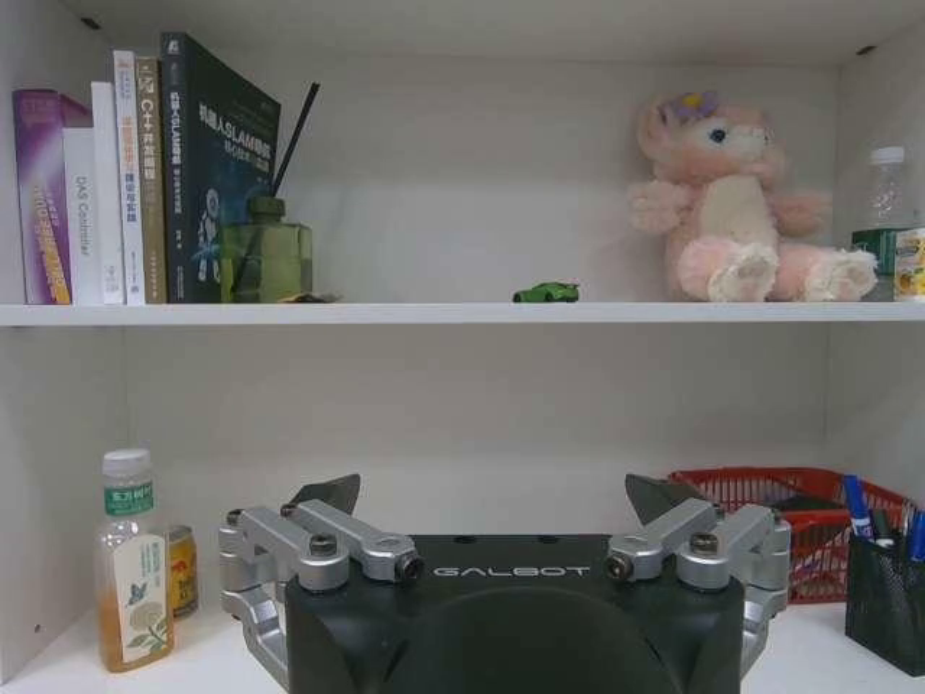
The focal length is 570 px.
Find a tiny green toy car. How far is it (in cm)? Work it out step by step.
Location: (547, 292)
Edges: (514, 293), (577, 291)
Apparent span = √((577 − 514)² + (293 − 291)²) = 63 px
Actual span ≈ 7.3 cm
Depth = focal length × actual span / apparent span = 570 × 7.3 / 63 = 66.0 cm
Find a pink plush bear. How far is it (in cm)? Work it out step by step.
Location: (711, 198)
Edges: (629, 197), (828, 197)
Apparent span = 828 − 629 = 199 px
Actual span ≈ 24.5 cm
Depth = focal length × actual span / apparent span = 570 × 24.5 / 199 = 70.2 cm
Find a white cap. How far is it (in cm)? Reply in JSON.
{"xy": [130, 461], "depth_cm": 54.2}
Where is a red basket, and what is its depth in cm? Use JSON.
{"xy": [820, 531], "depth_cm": 63.4}
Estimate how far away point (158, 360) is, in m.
0.744
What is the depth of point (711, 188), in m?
0.675
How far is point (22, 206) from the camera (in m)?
0.544
